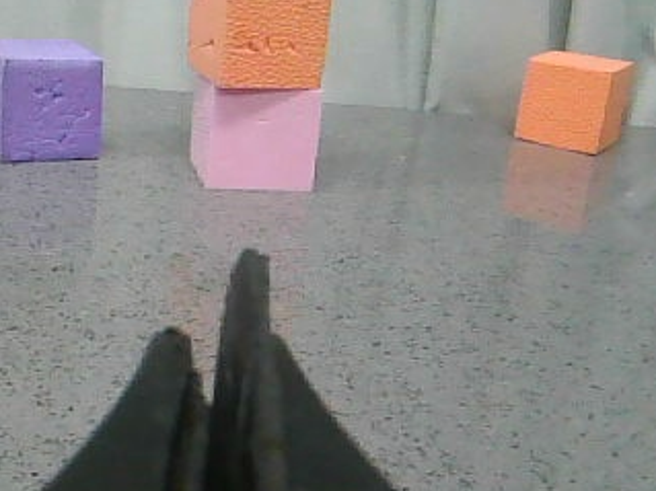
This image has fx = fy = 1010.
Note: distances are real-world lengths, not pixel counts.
The straight-line distance between the point at x=609, y=333 and the point at x=60, y=352 is 23 centimetres.
In this photo, of the point at x=210, y=282 and the point at x=179, y=187, the one closer to the camera is the point at x=210, y=282.
Looking through the camera, the point at x=253, y=459 is about 9 centimetres away.
From the point at x=648, y=479 to the point at x=253, y=459 it is 27 centimetres.
The straight-line distance between the point at x=179, y=187 and the point at x=210, y=282 is 13 centimetres.
Of the two, the point at x=648, y=479 and the point at x=422, y=114, the farther is the point at x=422, y=114.
